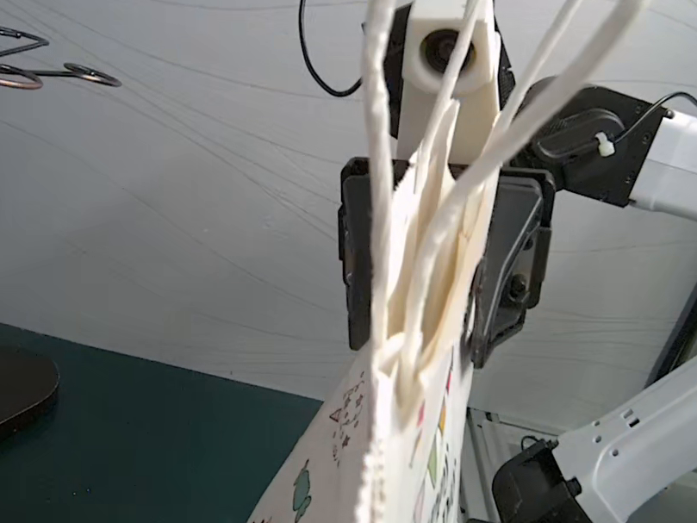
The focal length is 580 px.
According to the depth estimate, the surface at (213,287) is 73.7 centimeters from the camera.
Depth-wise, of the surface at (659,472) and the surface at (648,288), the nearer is the surface at (659,472).
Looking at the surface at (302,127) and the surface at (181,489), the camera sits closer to the surface at (181,489).
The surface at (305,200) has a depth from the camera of 69.7 centimeters.
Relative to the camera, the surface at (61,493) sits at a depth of 51.0 centimeters.
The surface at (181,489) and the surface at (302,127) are 38.2 centimeters apart.
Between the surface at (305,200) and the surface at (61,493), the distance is 37.6 centimeters.
